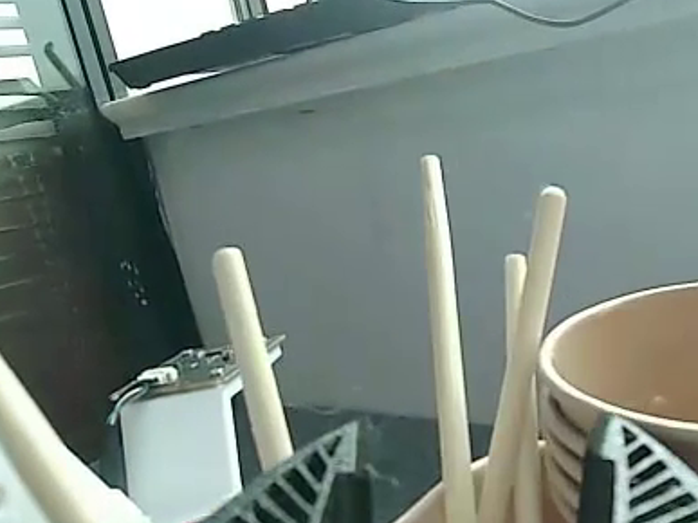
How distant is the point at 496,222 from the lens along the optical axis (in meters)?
0.564

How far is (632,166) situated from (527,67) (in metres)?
0.092

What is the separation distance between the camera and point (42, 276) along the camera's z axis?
2.545 feet

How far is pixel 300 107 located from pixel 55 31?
1.016 feet

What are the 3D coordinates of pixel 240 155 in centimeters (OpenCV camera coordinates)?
(-9.3, -9.1, 72.0)

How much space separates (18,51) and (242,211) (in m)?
0.264

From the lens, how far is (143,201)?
0.841 metres

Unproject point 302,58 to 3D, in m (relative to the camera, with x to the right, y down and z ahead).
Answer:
(-0.035, -0.154, 0.630)

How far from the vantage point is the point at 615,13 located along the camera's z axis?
454 mm

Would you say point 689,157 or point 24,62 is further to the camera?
point 24,62

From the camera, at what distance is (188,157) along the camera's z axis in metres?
0.762

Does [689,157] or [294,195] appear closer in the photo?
[689,157]

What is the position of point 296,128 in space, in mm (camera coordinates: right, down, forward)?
(-42, -107, 669)

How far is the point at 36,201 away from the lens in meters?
0.782

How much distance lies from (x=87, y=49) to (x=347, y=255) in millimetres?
361

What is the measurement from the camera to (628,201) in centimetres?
49.0

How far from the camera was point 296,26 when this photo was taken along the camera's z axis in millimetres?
620

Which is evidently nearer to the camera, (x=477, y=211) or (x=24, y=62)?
(x=477, y=211)

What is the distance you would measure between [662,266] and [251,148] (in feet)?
1.202

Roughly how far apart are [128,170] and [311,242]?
241 millimetres

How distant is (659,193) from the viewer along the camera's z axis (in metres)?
0.476
